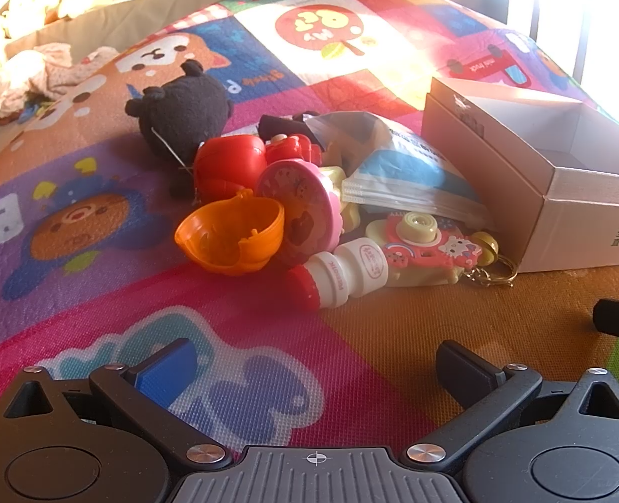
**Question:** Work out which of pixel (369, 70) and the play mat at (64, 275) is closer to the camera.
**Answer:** play mat at (64, 275)

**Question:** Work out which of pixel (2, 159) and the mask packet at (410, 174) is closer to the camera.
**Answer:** mask packet at (410, 174)

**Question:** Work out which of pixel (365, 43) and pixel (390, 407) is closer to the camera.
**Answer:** pixel (390, 407)

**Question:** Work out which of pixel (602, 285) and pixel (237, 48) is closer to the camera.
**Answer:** pixel (602, 285)

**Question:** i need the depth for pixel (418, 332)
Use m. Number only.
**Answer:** 0.164

